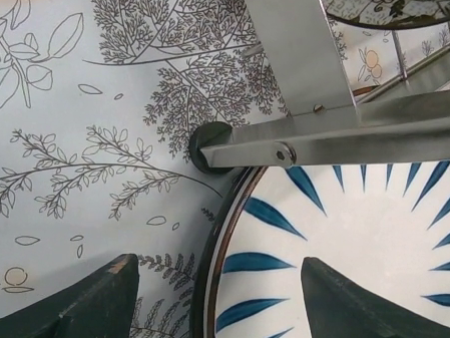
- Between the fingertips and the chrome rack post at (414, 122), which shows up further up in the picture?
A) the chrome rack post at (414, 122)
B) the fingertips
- A)
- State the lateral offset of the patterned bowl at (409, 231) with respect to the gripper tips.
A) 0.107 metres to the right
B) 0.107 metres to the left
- A)
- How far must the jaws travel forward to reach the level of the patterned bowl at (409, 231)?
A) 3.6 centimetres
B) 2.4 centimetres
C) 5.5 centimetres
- C)
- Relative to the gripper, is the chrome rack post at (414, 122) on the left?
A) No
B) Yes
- A)
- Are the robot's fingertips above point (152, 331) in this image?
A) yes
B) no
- A)
